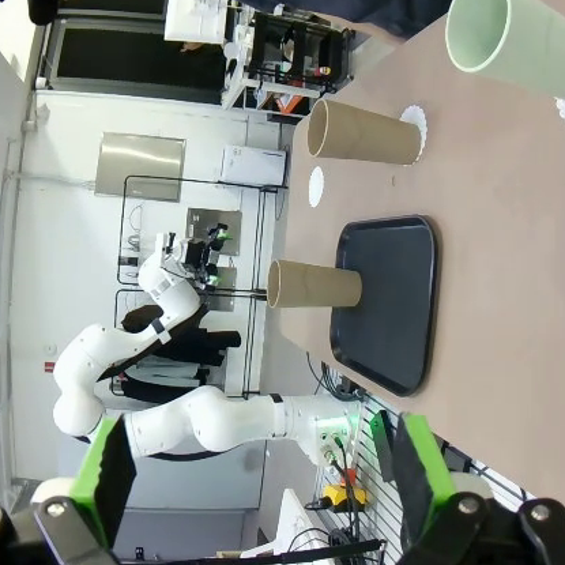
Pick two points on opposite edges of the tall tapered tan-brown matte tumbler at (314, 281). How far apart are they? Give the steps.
Real size ≈ 6.9 cm
Endpoints: (314, 266), (314, 305)
Apparent size = 305 − 266 = 39 px
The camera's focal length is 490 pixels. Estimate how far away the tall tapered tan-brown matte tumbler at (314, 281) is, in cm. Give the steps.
Distance = focal length × real size ÷ apparent size = 490 × 6.9 ÷ 39 = 86.7 cm
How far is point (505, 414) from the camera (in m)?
0.469
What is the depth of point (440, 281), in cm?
62.2
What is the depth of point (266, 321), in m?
4.822
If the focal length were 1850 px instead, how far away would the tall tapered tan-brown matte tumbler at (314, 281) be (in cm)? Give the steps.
Distance = focal length × real size ÷ apparent size = 1850 × 6.9 ÷ 39 = 327.3 cm
